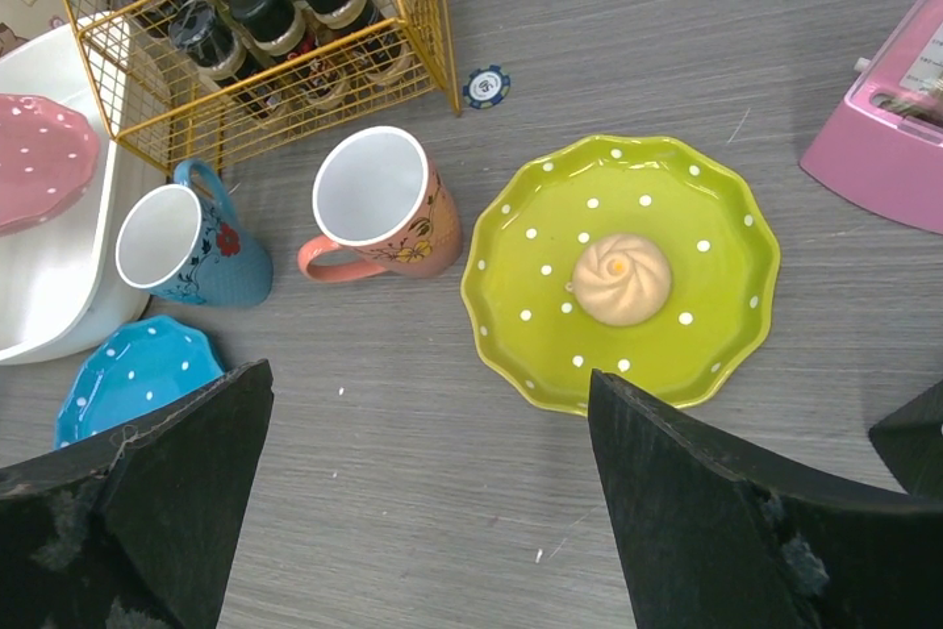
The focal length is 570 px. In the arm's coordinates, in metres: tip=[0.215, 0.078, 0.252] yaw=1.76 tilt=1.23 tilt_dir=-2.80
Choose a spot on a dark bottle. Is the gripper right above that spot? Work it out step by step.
Dark bottle: pixel (325, 79)
Going straight down, the gripper lands at: (581, 451)
Gap right in the image ≈ -0.162 m
Gap up in the image ≈ 0.278 m
Image right, in the arm's axes = (cos(yaw), sin(yaw)) = (cos(1.76), sin(1.76)) = (-0.188, 0.982)
Image up, in the arm's axes = (-sin(yaw), cos(yaw)) = (-0.982, -0.188)
Move = gap right × image right + gap up × image up = -0.162 × (-0.188, 0.982) + 0.278 × (-0.982, -0.188) = (-0.243, -0.211) m
Target = tip + move = (0.215, 0.078) + (-0.243, -0.211) = (-0.028, -0.133) m
Length of the move = √((-0.243)² + (-0.211)²) = 0.322 m
Lined up (within 0.02 m)? 0.322 ≥ 0.02, so no
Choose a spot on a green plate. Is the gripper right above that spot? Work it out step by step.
Green plate: pixel (642, 187)
Going straight down, the gripper lands at: (581, 451)
Gap right in the image ≈ 0.055 m
Gap up in the image ≈ 0.173 m
Image right, in the arm's axes = (cos(yaw), sin(yaw)) = (cos(1.76), sin(1.76)) = (-0.188, 0.982)
Image up, in the arm's axes = (-sin(yaw), cos(yaw)) = (-0.982, -0.188)
Move = gap right × image right + gap up × image up = 0.055 × (-0.188, 0.982) + 0.173 × (-0.982, -0.188) = (-0.180, 0.021) m
Target = tip + move = (0.215, 0.078) + (-0.180, 0.021) = (0.035, 0.099) m
Length of the move = √((-0.180)² + 0.021²) = 0.181 m
Lined up (within 0.02 m)? 0.181 ≥ 0.02, so no
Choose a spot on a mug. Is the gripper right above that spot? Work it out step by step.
Mug: pixel (190, 257)
Going straight down, the gripper lands at: (581, 451)
Gap right in the image ≈ -0.242 m
Gap up in the image ≈ 0.130 m
Image right, in the arm's axes = (cos(yaw), sin(yaw)) = (cos(1.76), sin(1.76)) = (-0.188, 0.982)
Image up, in the arm's axes = (-sin(yaw), cos(yaw)) = (-0.982, -0.188)
Move = gap right × image right + gap up × image up = -0.242 × (-0.188, 0.982) + 0.130 × (-0.982, -0.188) = (-0.082, -0.262) m
Target = tip + move = (0.215, 0.078) + (-0.082, -0.262) = (0.133, -0.184) m
Length of the move = √((-0.082)² + (-0.262)²) = 0.275 m
Lined up (within 0.02 m)? 0.275 ≥ 0.02, so no
